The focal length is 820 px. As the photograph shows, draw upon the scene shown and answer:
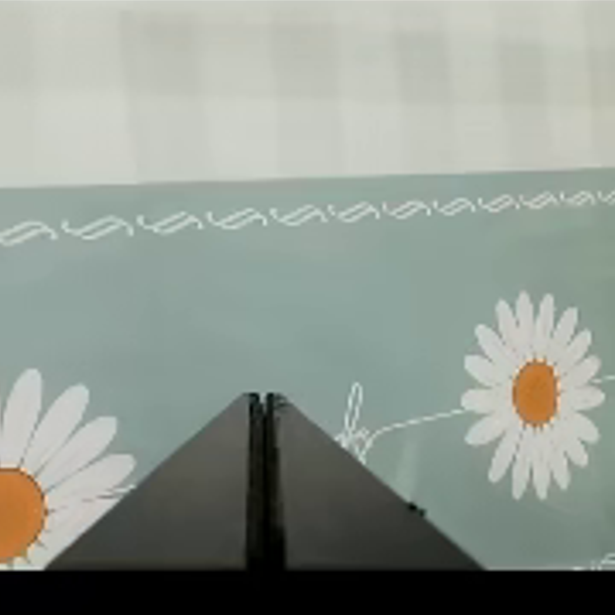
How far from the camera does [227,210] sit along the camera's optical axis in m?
0.388

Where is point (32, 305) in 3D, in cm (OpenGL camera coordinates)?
(-11.4, 0.1, -33.7)

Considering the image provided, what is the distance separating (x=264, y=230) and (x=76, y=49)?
11.9cm

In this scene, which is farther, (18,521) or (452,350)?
(452,350)

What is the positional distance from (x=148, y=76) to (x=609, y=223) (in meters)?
0.317

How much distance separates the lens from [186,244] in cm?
37.6

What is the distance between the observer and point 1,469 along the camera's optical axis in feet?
1.076

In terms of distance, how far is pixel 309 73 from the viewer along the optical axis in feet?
1.361

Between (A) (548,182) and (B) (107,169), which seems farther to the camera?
(A) (548,182)

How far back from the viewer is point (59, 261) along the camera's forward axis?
1.129 feet

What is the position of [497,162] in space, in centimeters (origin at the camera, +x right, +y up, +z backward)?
(11.1, 8.5, -48.3)

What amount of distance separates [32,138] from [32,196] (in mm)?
24

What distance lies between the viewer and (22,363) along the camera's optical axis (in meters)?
0.334

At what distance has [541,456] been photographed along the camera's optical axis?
0.494 metres

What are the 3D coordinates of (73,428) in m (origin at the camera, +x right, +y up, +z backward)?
(-0.099, -0.051, -0.344)

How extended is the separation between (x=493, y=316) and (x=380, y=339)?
82 mm

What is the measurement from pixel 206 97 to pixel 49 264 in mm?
110

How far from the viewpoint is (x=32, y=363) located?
0.336 metres

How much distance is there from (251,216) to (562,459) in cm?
25.0

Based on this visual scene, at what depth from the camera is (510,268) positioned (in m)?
0.486
